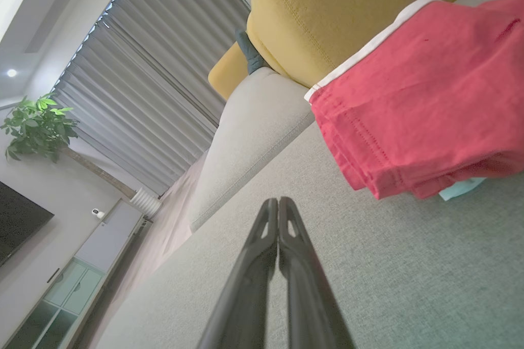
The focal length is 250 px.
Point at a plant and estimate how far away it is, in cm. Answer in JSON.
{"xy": [38, 125], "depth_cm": 274.2}
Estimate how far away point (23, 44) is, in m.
2.68
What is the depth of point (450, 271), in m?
0.14
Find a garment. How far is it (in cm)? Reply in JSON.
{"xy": [465, 95], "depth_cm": 15.1}
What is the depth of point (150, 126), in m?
3.73
